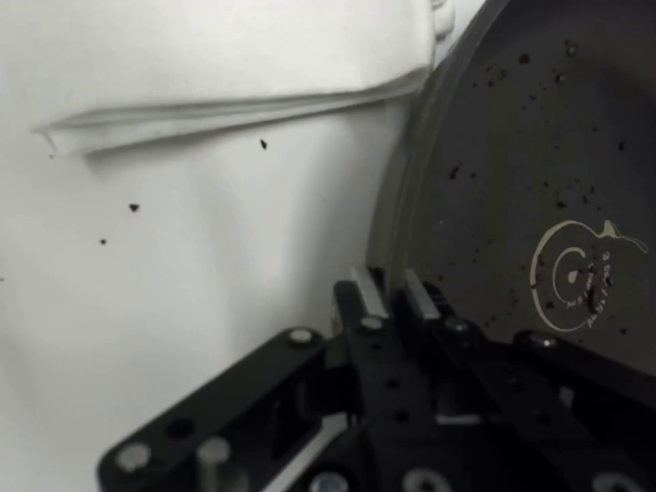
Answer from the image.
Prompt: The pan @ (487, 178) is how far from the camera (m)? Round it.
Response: Approx. 0.22 m

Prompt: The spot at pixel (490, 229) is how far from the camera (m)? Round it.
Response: Approx. 0.22 m

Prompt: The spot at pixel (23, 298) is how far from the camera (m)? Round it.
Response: Approx. 0.16 m

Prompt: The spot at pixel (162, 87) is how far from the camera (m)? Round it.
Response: Approx. 0.16 m

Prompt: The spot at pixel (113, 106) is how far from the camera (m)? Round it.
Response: Approx. 0.15 m

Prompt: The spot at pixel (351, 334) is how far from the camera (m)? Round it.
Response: Approx. 0.13 m

